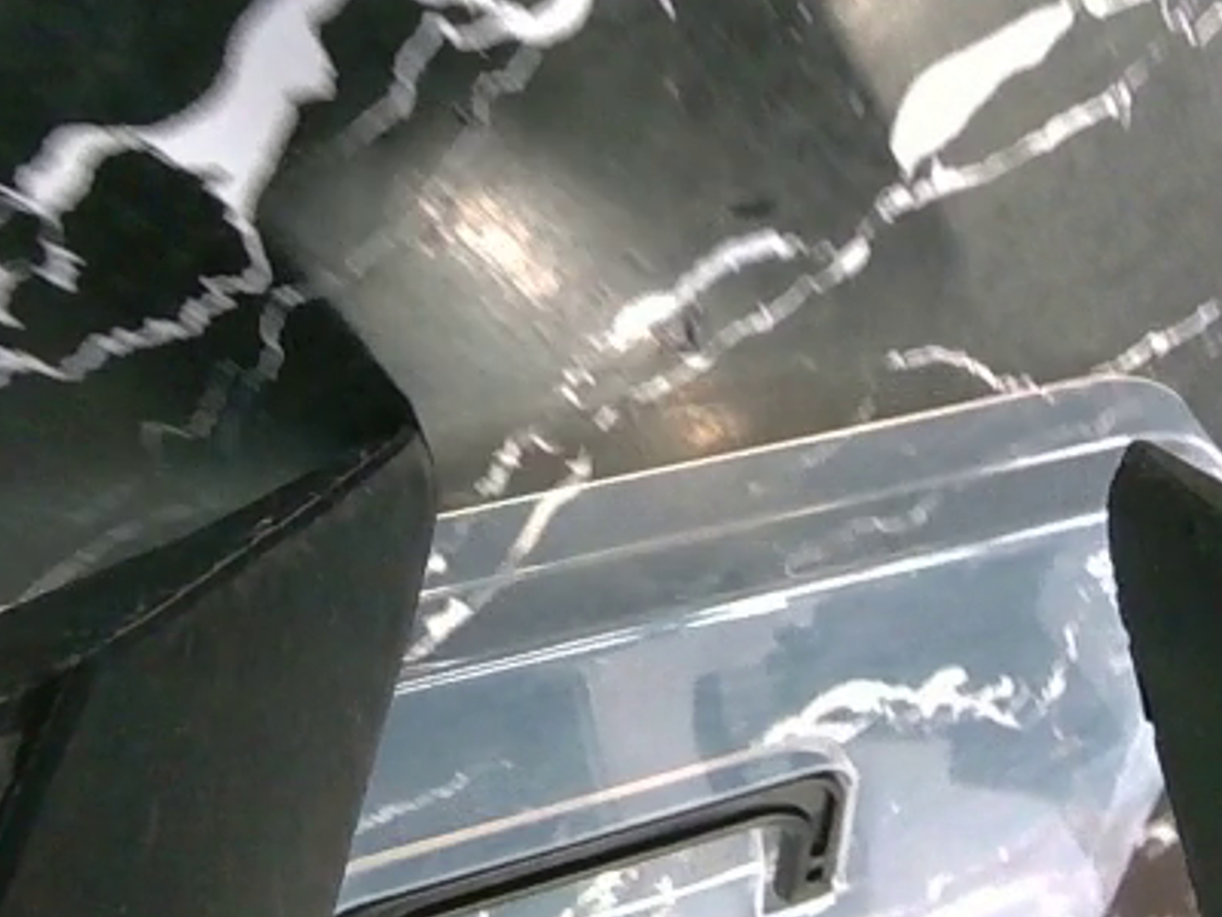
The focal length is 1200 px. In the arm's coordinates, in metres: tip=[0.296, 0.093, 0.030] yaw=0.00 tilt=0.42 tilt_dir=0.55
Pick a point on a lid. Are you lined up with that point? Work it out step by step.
Lid: pixel (859, 618)
Where the gripper would land: (725, 386)
Gap right in the image ≈ 0.021 m
Gap up in the image ≈ -0.058 m
Image right, in the arm's axes = (cos(yaw), sin(yaw)) = (cos(0.00), sin(0.00)) = (1.000, 0.000)
Image up, in the arm's axes = (-sin(yaw), cos(yaw)) = (0.000, 1.000)
Move = gap right × image right + gap up × image up = 0.021 × (1.000, 0.000) + (-0.058) × (0.000, 1.000) = (0.021, -0.058) m
New position = tip + move = (0.296, 0.093) + (0.021, -0.058) = (0.317, 0.035) m
Distance to move = √(0.021² + (-0.058)²) = 0.062 m
Lined up (within 0.02 m)? 0.062 ≥ 0.02, so no
